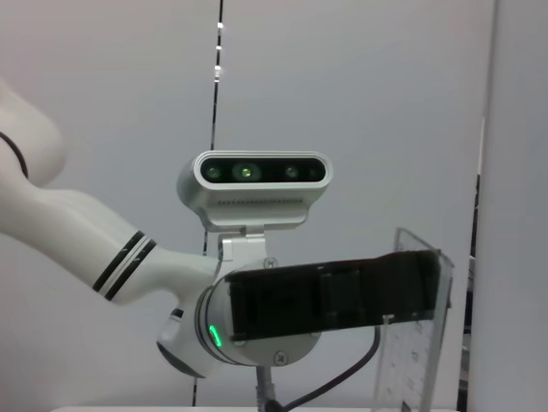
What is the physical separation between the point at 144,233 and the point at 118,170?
9.4cm

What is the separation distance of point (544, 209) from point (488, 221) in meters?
0.13

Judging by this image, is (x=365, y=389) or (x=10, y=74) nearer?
(x=10, y=74)

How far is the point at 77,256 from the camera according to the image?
1.522 feet

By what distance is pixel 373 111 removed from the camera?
2.826 feet

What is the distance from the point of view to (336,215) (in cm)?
86.8

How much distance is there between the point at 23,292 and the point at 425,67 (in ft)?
2.13

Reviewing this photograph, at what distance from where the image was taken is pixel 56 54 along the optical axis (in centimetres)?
79.1

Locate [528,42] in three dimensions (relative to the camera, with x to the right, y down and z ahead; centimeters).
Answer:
(34.5, -22.1, 79.3)

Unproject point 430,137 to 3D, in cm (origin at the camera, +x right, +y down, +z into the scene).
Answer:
(23.6, -10.3, 87.5)

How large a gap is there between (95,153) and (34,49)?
15.6 cm

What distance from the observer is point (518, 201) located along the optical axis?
2.626ft

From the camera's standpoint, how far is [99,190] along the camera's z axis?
31.94 inches

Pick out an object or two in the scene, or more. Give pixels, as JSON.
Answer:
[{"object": "ruler", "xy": [407, 356]}]

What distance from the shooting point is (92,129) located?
0.81 metres

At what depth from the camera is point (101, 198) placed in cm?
81.2
